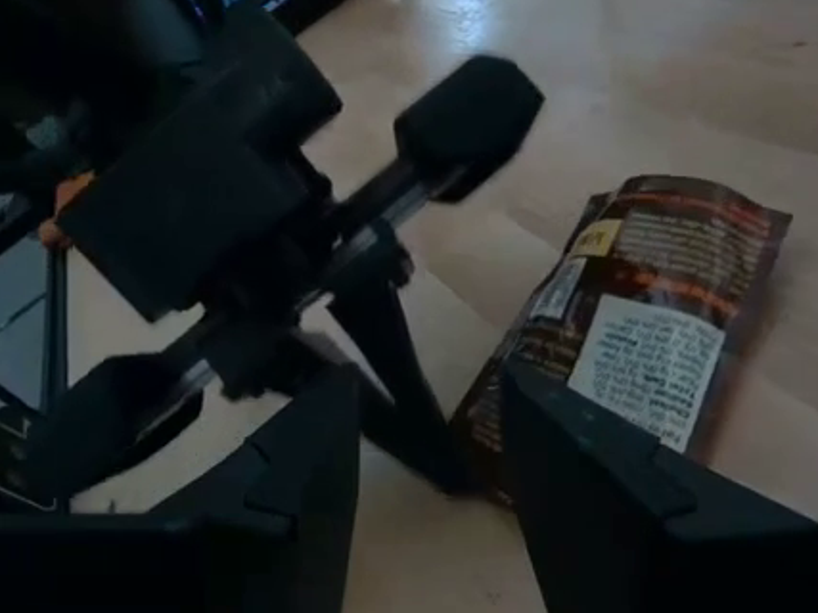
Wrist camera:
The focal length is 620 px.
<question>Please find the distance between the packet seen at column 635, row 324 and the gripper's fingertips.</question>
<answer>11.7 centimetres</answer>
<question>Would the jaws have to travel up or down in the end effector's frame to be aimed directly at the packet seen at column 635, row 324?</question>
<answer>down</answer>
